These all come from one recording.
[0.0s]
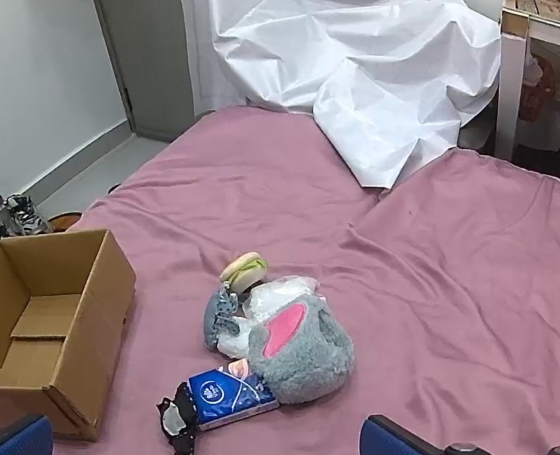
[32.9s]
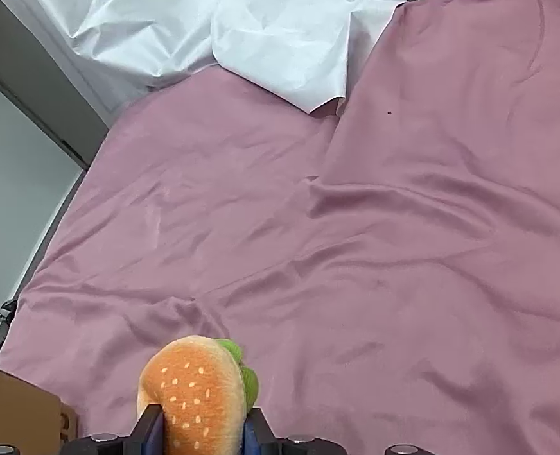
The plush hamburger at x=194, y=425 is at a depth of 120 millimeters.
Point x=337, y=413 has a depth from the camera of 233 millimeters.
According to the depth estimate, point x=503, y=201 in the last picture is 259 millimeters from the camera.
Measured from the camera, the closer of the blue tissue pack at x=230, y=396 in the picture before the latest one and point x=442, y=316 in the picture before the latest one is the blue tissue pack at x=230, y=396 in the picture before the latest one.
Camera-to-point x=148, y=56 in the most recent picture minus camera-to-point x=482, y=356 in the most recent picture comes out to 410 millimeters.
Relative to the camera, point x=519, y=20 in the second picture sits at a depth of 352 millimeters.
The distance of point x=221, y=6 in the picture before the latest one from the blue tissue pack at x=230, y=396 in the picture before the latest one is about 716 millimeters.
